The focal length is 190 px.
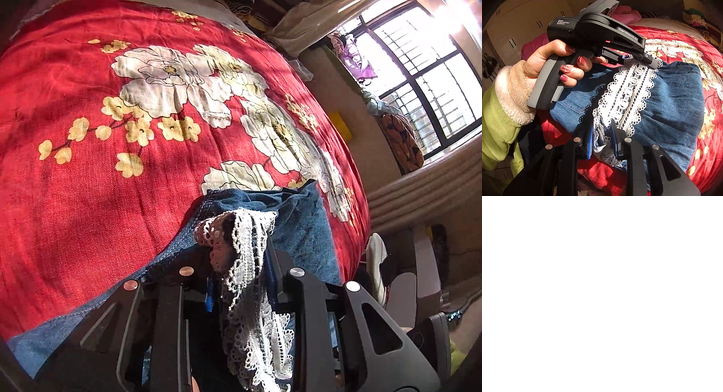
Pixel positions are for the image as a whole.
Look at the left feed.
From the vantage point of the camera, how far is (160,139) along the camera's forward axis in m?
0.147

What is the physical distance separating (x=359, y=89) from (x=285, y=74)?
4.429 ft

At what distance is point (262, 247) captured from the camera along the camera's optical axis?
0.312 feet

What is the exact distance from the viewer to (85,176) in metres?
0.098

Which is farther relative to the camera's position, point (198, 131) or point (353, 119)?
point (353, 119)

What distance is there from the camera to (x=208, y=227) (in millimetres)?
97

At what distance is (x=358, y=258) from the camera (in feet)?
1.029

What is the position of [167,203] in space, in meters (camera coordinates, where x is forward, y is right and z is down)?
(0.134, -0.055, 0.008)

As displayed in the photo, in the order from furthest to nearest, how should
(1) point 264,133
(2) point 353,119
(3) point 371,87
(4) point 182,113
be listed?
1. (3) point 371,87
2. (2) point 353,119
3. (1) point 264,133
4. (4) point 182,113

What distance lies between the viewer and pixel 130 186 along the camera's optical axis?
0.119 m

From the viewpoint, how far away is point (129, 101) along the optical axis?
0.137m

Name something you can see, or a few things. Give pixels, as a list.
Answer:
- barred window (421, 75)

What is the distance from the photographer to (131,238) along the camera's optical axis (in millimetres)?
108

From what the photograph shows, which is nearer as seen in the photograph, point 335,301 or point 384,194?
point 335,301

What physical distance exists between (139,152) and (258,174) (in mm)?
127

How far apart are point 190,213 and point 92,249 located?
0.269 ft

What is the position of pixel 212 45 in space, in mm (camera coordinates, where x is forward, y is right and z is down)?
(285, -56, -297)
